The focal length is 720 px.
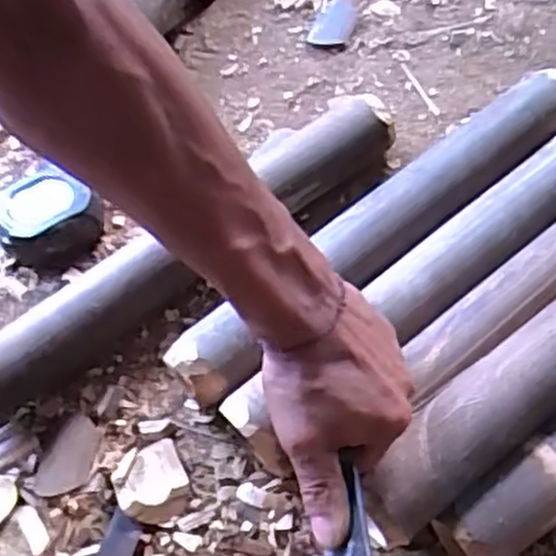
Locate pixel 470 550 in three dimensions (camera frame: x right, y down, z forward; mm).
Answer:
(115, 164, 408)

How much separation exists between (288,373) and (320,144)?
28.2cm

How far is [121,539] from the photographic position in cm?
49.8

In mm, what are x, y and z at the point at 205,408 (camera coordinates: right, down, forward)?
(-52, 97, 535)

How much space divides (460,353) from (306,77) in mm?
347

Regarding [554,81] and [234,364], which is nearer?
[234,364]

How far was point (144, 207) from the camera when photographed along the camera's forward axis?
318 mm

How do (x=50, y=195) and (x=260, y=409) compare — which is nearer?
(x=260, y=409)

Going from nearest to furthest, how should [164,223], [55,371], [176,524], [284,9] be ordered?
[164,223], [176,524], [55,371], [284,9]

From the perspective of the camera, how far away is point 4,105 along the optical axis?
0.974 feet

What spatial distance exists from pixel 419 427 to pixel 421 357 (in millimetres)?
61

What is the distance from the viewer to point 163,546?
0.491 meters

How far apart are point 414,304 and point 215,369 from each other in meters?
0.146

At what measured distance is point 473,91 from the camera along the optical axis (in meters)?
0.662

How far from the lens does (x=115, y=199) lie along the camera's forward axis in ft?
1.063

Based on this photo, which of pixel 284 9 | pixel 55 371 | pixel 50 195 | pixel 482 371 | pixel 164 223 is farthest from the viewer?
pixel 284 9

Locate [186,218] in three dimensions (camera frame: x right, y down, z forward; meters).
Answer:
(-0.038, -0.024, 0.317)

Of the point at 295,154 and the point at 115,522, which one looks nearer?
the point at 115,522

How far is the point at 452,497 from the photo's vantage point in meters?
0.410

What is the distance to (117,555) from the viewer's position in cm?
49.1

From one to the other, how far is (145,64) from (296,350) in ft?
0.472

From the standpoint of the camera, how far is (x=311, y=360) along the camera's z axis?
36.0cm
